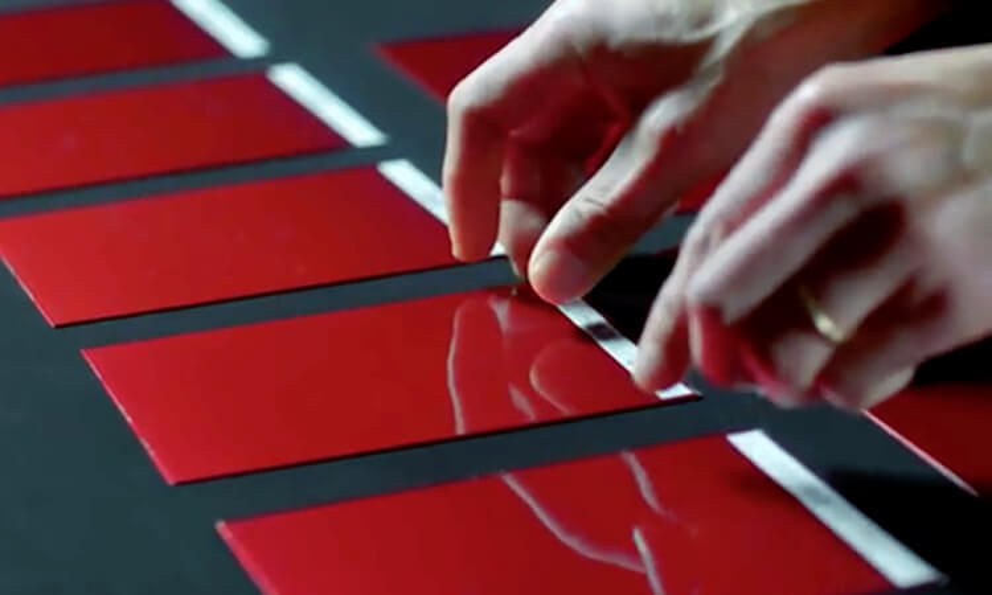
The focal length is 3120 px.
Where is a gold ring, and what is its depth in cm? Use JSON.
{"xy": [822, 319], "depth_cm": 72.8}
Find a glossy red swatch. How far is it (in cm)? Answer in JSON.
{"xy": [357, 384], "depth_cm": 85.4}
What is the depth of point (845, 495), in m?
0.801
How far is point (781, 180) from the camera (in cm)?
72.9
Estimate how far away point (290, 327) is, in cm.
89.1
